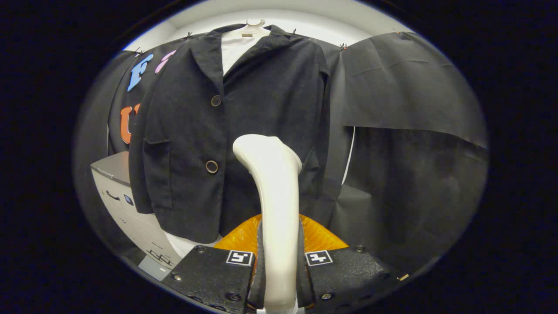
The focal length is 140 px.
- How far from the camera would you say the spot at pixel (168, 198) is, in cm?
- ~19.5 cm.
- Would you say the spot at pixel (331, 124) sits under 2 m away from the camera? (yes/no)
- Yes.
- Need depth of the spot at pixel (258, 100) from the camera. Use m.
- ~0.226 m.
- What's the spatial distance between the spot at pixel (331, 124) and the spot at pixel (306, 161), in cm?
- ~62.6 cm.
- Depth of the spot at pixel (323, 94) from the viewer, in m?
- ~0.272 m.
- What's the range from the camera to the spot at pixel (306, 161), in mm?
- ~248 mm.
